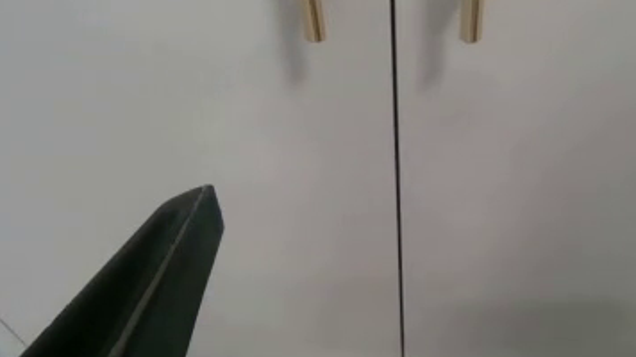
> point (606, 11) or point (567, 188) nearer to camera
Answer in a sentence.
Point (606, 11) is closest.
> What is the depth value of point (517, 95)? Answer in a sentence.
I'd estimate 33.6 cm.
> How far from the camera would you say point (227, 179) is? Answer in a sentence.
The depth is 41.4 cm.
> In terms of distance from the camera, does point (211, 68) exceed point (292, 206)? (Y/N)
N
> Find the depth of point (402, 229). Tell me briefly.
43.8 cm from the camera.
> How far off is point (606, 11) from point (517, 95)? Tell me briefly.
Looks like 6.7 cm.
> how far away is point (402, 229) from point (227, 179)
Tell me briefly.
Somewhere around 13.3 cm.
